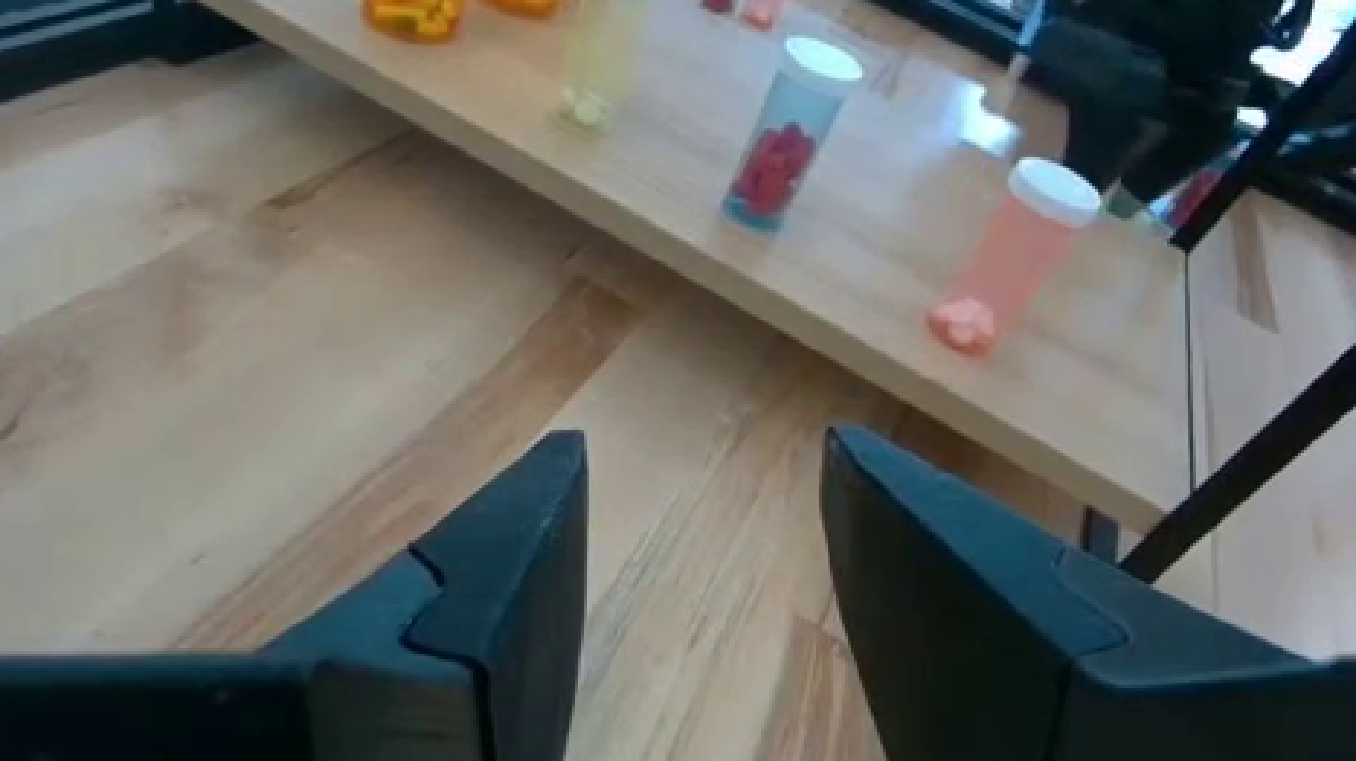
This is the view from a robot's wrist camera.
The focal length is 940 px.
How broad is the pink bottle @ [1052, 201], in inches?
0.9 inches

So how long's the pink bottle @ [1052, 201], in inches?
2.5 inches

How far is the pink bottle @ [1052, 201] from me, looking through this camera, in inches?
10.5 inches

